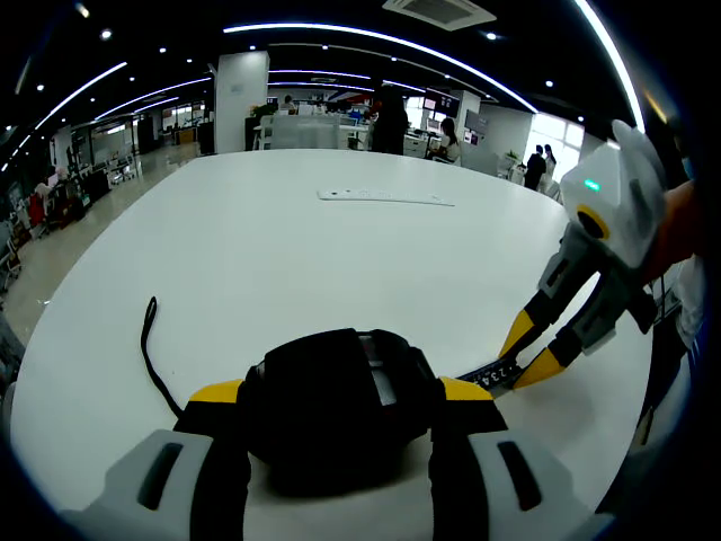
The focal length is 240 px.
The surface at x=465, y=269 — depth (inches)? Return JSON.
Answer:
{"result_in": 11.0}
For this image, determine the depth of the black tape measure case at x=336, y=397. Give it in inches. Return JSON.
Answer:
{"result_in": 2.7}
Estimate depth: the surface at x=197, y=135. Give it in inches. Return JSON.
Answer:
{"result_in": 156.6}
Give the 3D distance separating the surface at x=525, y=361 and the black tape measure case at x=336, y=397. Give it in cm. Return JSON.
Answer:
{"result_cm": 20.5}
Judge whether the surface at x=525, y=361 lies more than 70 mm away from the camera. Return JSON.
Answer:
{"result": true}
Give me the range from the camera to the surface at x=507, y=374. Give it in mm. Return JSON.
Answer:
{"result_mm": 147}
